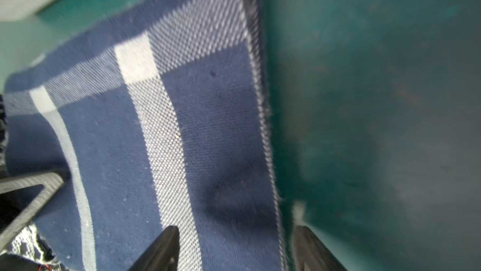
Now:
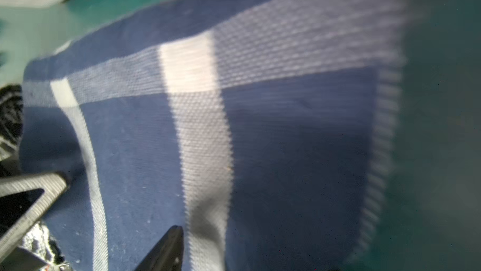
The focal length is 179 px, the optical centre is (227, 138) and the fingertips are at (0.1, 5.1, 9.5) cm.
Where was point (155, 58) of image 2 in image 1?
[113, 58]
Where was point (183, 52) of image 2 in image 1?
[131, 50]
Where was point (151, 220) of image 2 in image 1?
[127, 198]
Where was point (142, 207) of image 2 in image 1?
[118, 189]
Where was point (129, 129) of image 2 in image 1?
[101, 122]
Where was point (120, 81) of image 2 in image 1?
[89, 81]
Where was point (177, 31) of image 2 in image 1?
[125, 35]
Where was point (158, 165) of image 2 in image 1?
[126, 148]
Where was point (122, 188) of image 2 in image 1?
[101, 176]
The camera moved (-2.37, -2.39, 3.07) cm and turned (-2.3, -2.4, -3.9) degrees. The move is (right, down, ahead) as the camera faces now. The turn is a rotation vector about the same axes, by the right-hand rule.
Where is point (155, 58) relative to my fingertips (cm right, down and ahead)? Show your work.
In image 1: (113, 58)
Lens distortion: small, but non-square pixels can throw off triangulation
Depth by eye ≈ 8.6 cm
Right of the camera ≈ -3.5 cm
Down from the camera ≈ -3.6 cm
Offset = (right, down, depth) - fingertips = (-3.5, -3.6, 8.6) - (0.1, 5.1, 9.5) = (-3.6, -8.7, -0.9) cm
Is that point where the fingertips would close? no
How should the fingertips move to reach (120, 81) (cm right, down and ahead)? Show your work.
In image 1: (89, 81)
Lens distortion: small, but non-square pixels can throw off triangulation
Depth by eye ≈ 10.3 cm
Right of the camera ≈ -6.2 cm
Down from the camera ≈ -3.1 cm
Offset = (right, down, depth) - fingertips = (-6.2, -3.1, 10.3) - (0.1, 5.1, 9.5) = (-6.3, -8.2, 0.8) cm
Is that point where the fingertips would close? no
